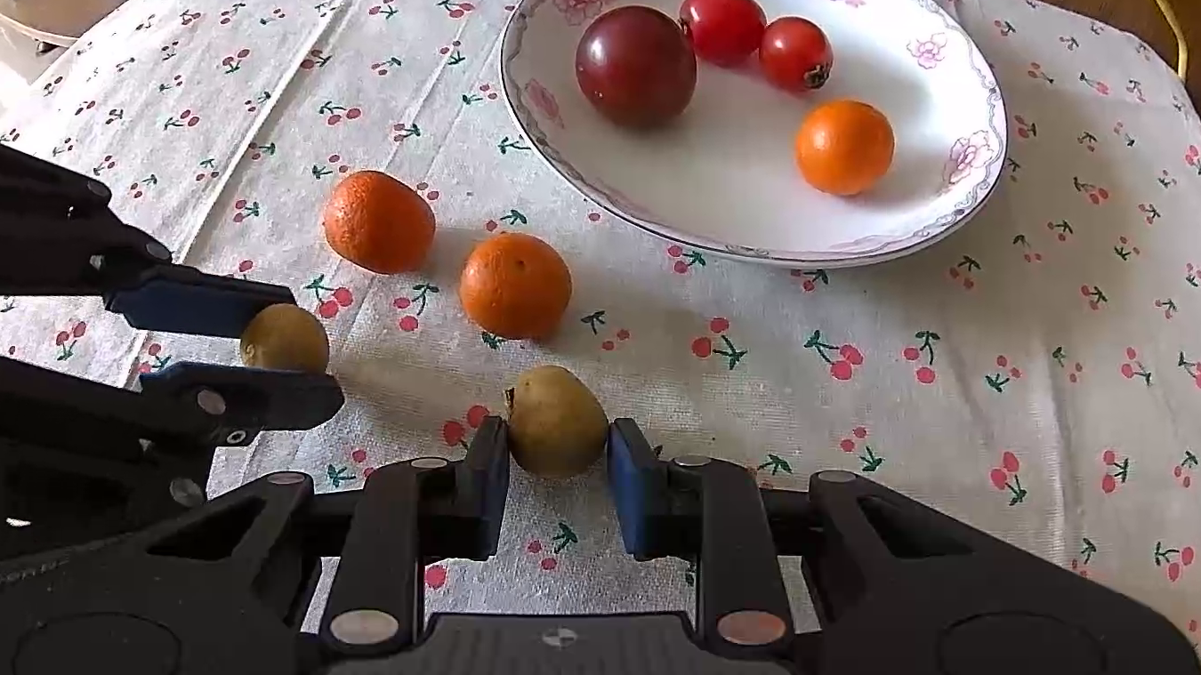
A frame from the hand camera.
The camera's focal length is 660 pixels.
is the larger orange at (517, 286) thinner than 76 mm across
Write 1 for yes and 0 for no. 1
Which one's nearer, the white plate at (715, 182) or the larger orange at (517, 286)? The larger orange
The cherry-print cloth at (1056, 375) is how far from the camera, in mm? 169 mm
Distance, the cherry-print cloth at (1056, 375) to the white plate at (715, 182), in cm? 13 cm
